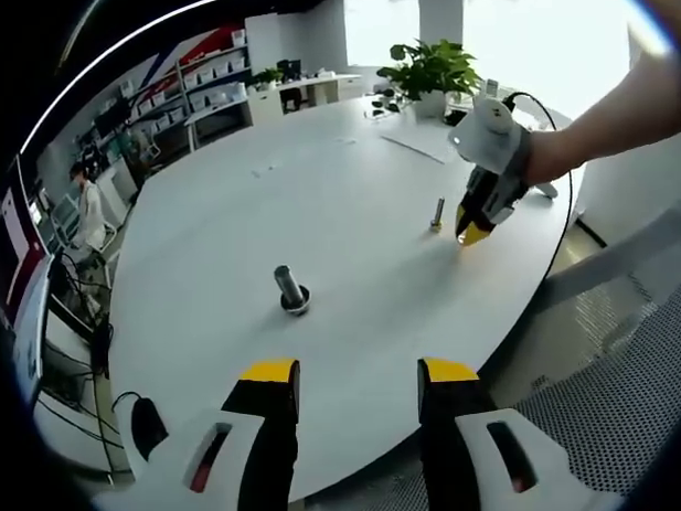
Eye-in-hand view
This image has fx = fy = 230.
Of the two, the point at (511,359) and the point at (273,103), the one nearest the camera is the point at (511,359).
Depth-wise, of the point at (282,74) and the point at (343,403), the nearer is the point at (343,403).
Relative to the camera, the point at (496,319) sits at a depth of 9 in.
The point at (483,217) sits 10 in from the camera.
